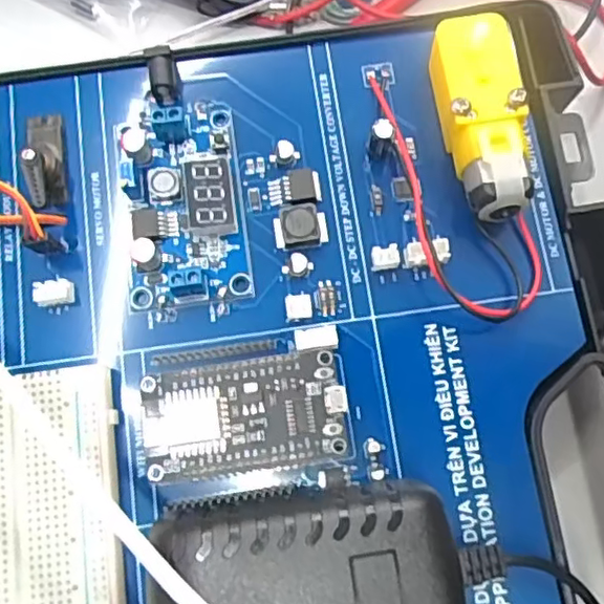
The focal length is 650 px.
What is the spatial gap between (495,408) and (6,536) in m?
0.15

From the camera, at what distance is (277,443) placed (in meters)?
0.18

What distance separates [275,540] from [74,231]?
0.393 feet

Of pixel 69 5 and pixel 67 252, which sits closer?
pixel 67 252

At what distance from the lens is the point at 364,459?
0.640 feet

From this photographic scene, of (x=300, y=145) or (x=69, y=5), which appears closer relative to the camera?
(x=300, y=145)

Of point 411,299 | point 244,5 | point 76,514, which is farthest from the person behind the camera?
point 244,5

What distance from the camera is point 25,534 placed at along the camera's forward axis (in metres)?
0.18

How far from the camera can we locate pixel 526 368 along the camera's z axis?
202 millimetres

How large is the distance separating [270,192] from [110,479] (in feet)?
0.34

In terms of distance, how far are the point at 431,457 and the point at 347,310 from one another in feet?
0.17

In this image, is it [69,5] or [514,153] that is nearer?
[514,153]

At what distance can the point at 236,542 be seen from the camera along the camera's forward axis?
0.16 meters

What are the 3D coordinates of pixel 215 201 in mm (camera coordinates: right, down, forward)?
(-28, -32, 206)

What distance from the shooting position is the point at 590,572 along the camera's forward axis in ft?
0.72

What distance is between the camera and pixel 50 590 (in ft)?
0.59

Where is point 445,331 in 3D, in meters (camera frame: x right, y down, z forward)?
(0.045, 0.009, 0.204)

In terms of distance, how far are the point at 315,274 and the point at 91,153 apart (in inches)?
3.40

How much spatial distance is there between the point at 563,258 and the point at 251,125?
11.2 centimetres

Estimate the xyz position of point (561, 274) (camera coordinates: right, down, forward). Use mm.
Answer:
(83, -9, 207)

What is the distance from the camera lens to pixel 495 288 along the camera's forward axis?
0.21 m

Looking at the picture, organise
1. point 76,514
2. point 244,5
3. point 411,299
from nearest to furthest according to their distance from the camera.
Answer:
1. point 76,514
2. point 411,299
3. point 244,5

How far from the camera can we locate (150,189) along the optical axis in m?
0.21
